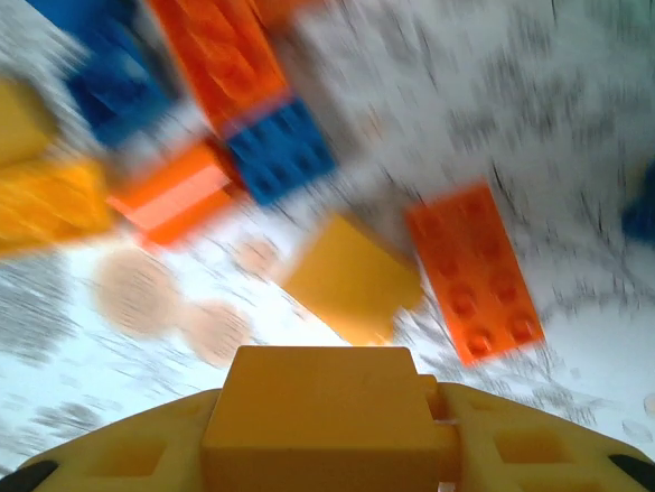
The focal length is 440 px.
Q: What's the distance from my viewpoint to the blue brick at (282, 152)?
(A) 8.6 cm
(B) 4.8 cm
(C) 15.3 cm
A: (C) 15.3 cm
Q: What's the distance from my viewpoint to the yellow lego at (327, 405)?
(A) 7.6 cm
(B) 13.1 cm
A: (A) 7.6 cm
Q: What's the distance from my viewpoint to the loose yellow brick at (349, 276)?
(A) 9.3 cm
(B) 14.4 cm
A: (B) 14.4 cm
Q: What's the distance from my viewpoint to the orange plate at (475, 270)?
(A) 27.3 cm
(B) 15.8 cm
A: (B) 15.8 cm
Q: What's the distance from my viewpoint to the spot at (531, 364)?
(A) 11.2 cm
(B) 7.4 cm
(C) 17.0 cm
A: (C) 17.0 cm
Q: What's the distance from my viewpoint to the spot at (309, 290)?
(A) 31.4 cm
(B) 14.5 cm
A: (B) 14.5 cm
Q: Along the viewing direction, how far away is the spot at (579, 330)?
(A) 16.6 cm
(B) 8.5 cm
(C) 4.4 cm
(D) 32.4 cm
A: (A) 16.6 cm
